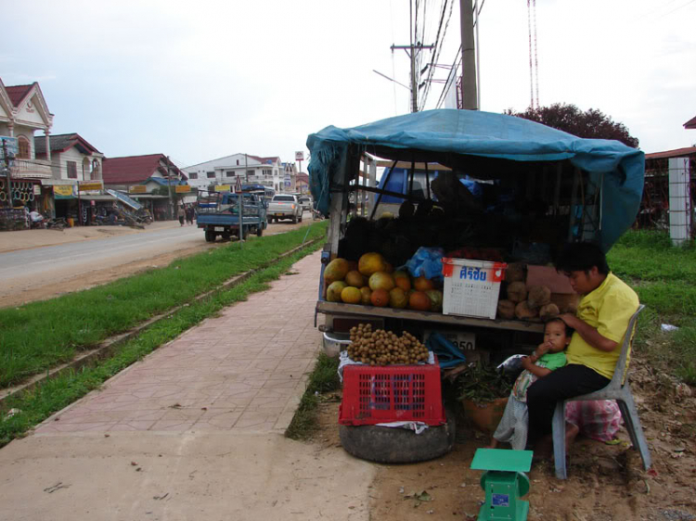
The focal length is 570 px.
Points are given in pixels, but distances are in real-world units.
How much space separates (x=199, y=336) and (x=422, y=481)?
4.74 meters

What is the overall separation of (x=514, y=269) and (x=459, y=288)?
54cm

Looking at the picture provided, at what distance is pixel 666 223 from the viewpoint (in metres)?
14.3

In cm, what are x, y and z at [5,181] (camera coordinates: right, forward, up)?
(-2042, 3366, 472)

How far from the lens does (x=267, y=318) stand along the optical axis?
28.4 feet

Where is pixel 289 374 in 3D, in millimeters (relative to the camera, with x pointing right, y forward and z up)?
(-602, 5777, -1172)

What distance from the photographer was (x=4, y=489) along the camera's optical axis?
3.54 m

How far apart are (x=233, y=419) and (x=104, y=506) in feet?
4.56

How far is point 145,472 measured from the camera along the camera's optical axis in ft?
12.1

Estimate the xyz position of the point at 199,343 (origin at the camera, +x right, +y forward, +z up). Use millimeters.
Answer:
(-1892, 7223, -1061)

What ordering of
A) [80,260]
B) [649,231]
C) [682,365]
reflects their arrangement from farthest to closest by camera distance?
[80,260]
[649,231]
[682,365]

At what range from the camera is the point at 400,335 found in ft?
15.6

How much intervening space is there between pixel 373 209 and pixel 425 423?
4.69m

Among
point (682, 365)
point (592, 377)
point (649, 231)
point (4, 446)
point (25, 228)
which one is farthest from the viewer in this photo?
point (25, 228)

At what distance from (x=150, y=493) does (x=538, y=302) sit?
2895mm

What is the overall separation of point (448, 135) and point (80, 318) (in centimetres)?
570

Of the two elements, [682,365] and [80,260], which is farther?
[80,260]

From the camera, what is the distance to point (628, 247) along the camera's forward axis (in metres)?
13.5

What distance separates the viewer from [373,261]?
4.75 meters

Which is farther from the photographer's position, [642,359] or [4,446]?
[642,359]

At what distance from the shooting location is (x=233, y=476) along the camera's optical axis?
3641mm

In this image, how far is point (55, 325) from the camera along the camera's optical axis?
23.1 feet

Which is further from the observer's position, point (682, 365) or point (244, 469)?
point (682, 365)
